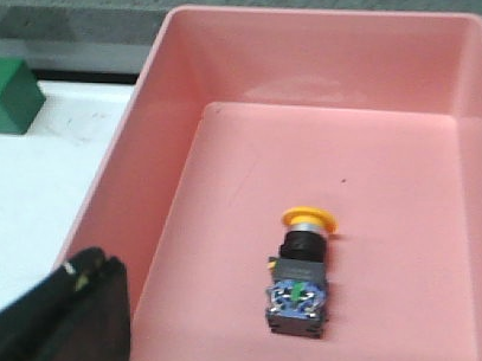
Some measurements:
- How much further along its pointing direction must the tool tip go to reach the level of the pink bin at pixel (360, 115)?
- around 37.6 centimetres
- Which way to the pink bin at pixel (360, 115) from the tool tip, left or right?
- right
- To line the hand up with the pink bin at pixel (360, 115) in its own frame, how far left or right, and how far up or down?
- 4.9 centimetres right, 9.7 centimetres down
